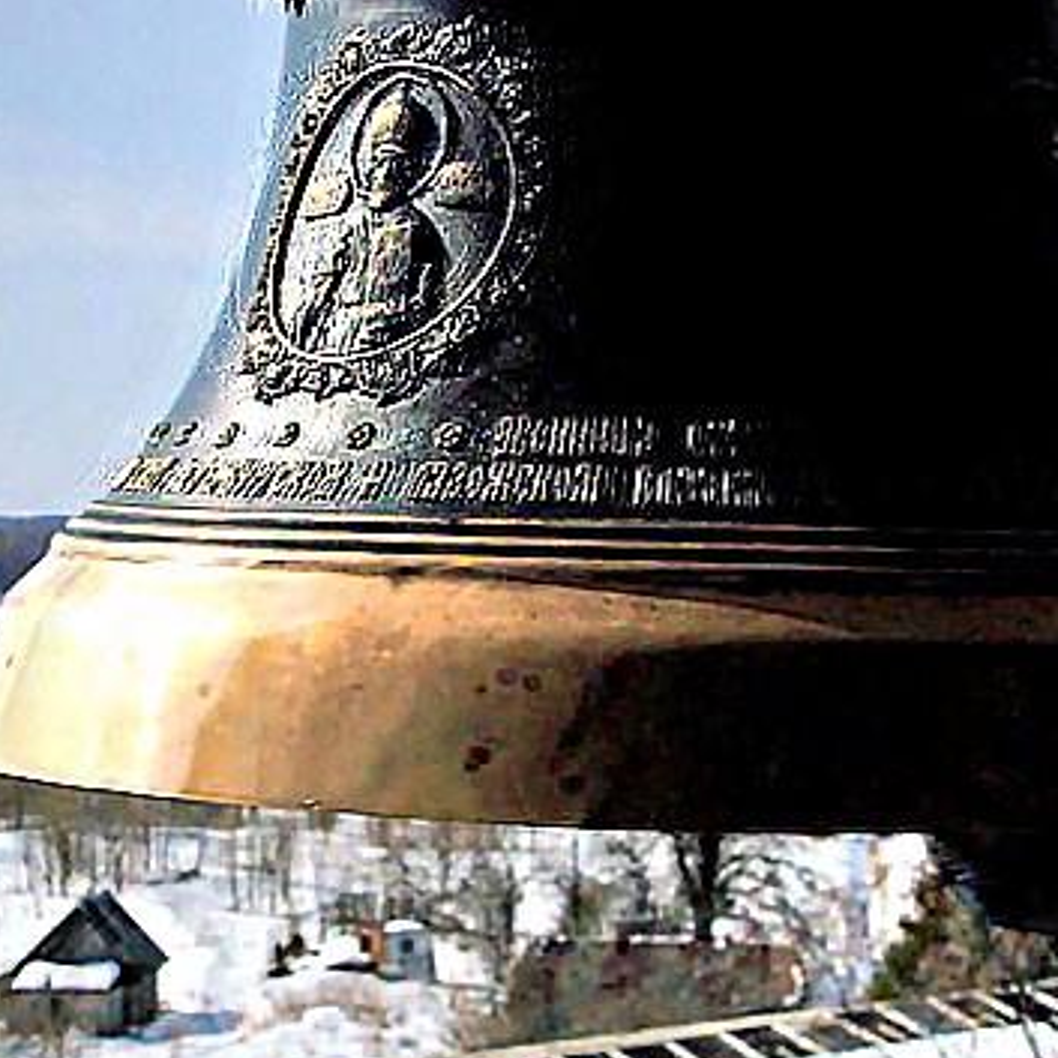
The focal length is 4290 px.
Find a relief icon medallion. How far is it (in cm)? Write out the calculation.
Location: (400, 214)
Edges: (325, 394), (475, 25)
Size in pixels = √((475 - 325)² + (394 - 25)²) = 398 px
Real size ≈ 25.5 cm
Depth = focal length × real size / size in pixels = 4290 × 25.5 / 398 = 274.9 cm
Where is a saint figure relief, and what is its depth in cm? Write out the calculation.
Location: (379, 235)
Edges: (352, 352), (412, 88)
Size in pixels = √((412 - 352)² + (352 - 88)²) = 271 px
Real size ≈ 17.3 cm
Depth = focal length × real size / size in pixels = 4290 × 17.3 / 271 = 273.9 cm
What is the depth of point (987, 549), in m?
2.612
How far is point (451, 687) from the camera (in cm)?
258.0
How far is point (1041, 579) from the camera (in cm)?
261.2
